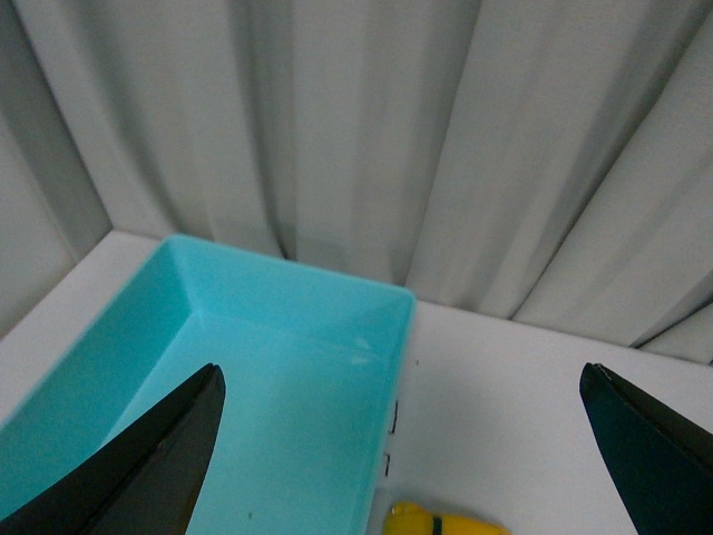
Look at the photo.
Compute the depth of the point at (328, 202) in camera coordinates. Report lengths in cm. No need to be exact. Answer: 43 centimeters
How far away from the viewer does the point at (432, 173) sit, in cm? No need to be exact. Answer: 39 centimeters
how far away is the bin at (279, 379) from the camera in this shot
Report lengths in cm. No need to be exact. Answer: 44 centimeters
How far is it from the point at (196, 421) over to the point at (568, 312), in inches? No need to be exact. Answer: 18 inches
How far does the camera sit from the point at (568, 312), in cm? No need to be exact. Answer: 47 centimeters
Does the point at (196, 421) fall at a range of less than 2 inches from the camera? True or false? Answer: False
